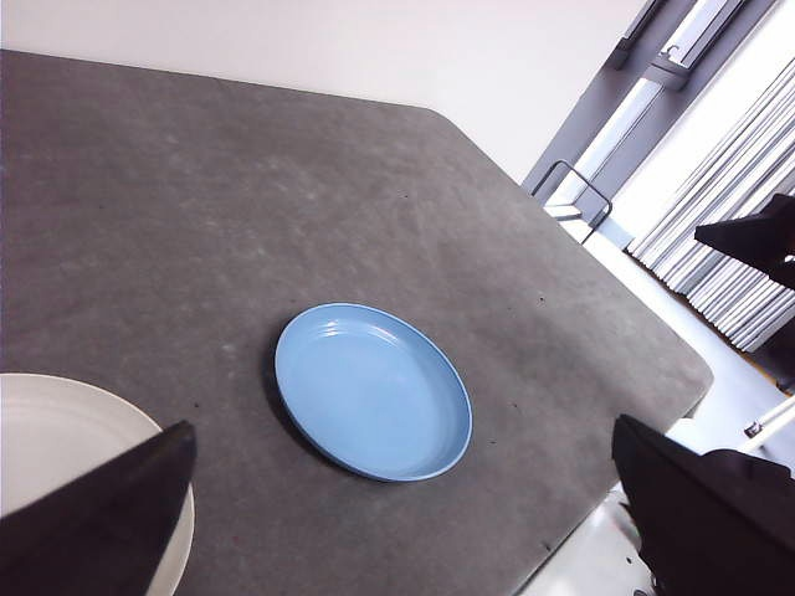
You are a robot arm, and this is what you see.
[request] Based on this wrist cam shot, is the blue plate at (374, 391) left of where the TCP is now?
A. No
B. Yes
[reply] B
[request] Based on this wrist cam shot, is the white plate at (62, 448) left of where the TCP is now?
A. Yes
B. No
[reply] A
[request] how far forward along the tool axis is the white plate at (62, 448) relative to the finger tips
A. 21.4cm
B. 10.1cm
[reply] A
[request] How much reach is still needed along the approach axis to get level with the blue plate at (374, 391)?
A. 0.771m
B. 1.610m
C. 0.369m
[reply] C
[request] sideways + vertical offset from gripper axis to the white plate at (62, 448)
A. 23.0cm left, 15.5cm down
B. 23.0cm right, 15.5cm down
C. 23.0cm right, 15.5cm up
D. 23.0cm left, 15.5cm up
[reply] A
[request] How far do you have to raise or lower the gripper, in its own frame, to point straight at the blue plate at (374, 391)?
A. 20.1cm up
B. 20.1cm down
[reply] B
